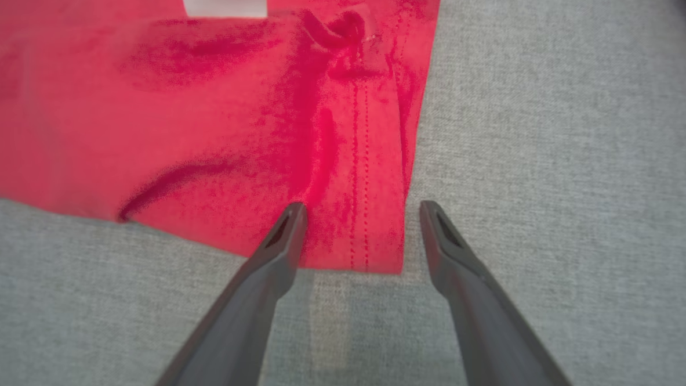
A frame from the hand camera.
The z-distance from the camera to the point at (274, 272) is 3in.
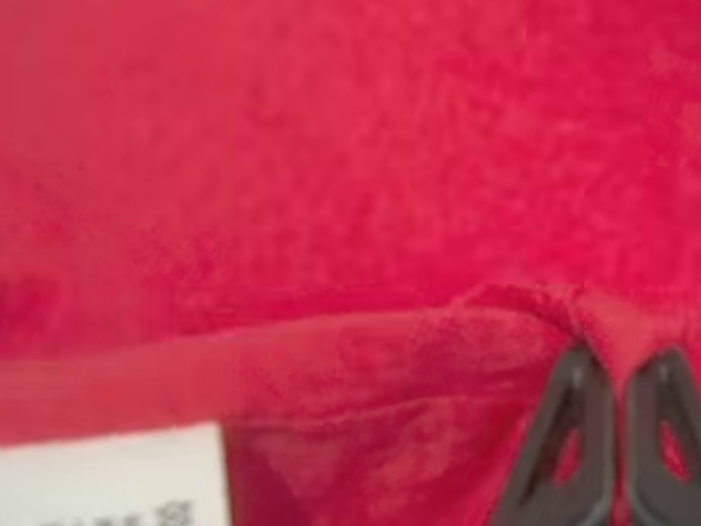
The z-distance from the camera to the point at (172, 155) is 5in.
